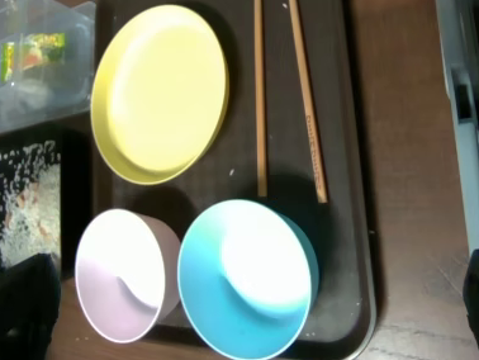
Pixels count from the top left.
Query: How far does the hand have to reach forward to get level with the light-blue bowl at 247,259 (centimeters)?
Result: ~21.0 cm
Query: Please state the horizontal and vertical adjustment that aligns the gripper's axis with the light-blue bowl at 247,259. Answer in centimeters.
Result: 0.6 cm left and 17.4 cm down
